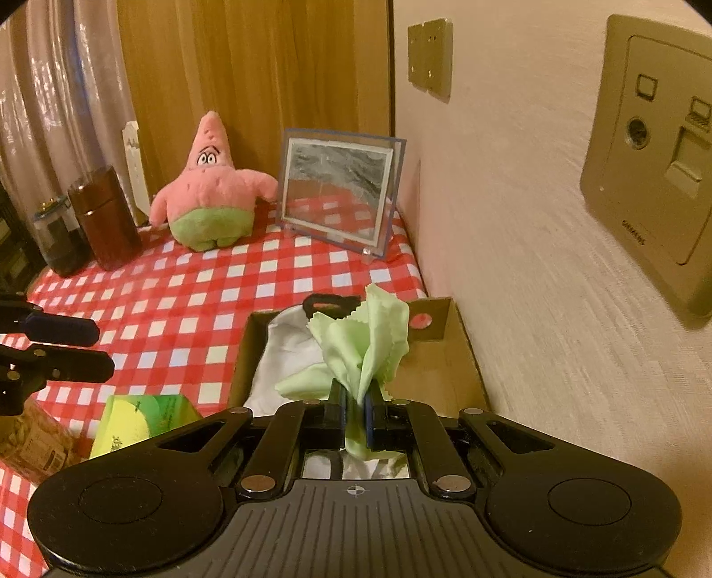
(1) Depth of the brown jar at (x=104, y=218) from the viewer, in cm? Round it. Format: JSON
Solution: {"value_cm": 49}
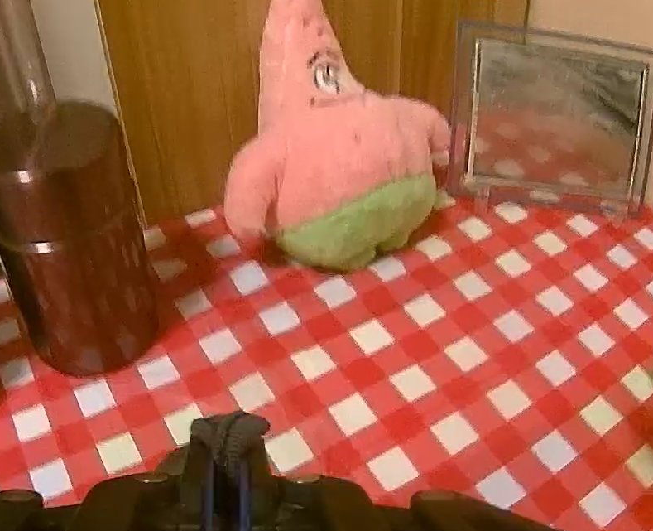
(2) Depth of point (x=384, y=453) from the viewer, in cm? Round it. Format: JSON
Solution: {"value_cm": 42}
